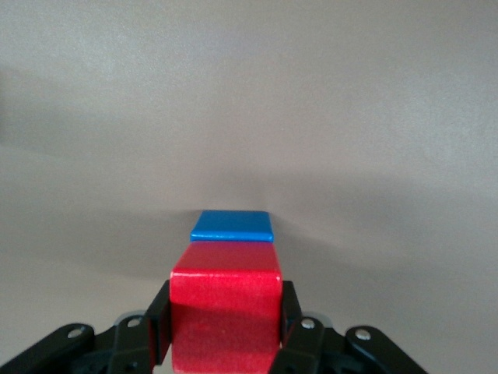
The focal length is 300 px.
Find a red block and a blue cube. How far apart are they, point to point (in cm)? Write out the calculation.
Red block: at (225, 308), depth ≈ 13.9 cm
Blue cube: at (233, 225), depth ≈ 19.4 cm
Gap across the image ≈ 3.2 cm
Depth gap = 19.4 - 13.9 = 5.5 cm
Straight-line distance = √(gap across the image² + depth gap²) = √(3.2² + 5.5²) = 6.4 cm
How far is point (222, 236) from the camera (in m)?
0.181
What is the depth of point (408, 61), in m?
0.204
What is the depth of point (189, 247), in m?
0.170
